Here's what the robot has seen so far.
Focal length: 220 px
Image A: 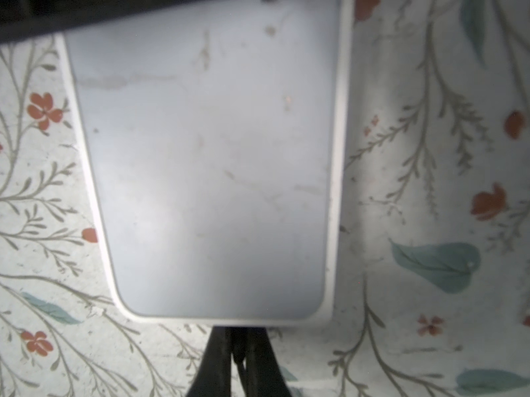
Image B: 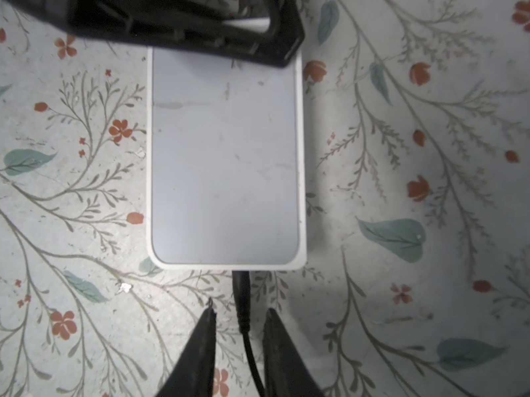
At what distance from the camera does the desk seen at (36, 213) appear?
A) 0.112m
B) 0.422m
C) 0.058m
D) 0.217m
A
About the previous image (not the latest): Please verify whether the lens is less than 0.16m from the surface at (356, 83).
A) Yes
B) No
A
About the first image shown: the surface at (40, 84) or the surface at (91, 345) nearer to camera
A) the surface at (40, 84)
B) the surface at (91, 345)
A
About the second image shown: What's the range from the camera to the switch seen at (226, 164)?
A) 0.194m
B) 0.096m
B
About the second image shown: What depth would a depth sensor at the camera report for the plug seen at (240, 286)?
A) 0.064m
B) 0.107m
B
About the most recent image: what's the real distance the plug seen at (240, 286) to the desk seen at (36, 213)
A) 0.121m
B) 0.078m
A
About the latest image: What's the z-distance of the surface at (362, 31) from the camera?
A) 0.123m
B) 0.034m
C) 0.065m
A
